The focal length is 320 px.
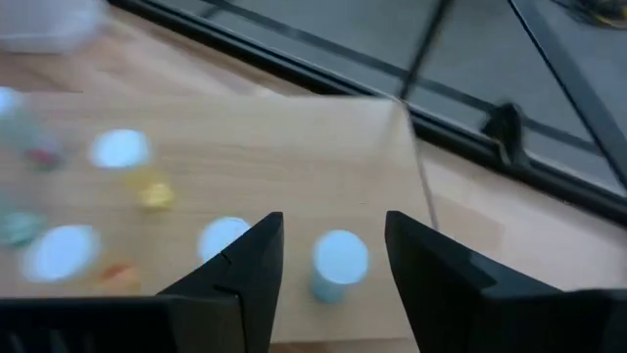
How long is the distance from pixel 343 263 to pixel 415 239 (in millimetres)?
69

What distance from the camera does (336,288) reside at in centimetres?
15.5

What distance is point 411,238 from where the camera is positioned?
0.285 ft

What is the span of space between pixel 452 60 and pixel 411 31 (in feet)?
1.017

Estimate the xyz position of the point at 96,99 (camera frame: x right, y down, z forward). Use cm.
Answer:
(-18.7, -6.4, 27.3)

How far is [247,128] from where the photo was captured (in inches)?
10.43

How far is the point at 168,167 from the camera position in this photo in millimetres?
241

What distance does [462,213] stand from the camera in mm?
282

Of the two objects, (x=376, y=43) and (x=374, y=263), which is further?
(x=376, y=43)

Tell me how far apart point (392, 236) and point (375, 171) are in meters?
0.149

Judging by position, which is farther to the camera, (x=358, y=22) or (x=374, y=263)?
(x=358, y=22)

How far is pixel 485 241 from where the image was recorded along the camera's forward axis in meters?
0.268

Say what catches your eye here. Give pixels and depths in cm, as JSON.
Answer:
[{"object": "white-capped pale-blue medicine bottle", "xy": [339, 260], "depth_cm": 14.9}, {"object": "bottles", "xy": [117, 148], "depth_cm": 17.5}]

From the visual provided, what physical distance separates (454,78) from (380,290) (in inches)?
63.37

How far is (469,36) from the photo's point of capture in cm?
175.8

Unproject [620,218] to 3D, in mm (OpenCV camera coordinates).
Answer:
(270, 40, 274)

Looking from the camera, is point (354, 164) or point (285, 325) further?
point (354, 164)

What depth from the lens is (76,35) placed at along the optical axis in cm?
35.9
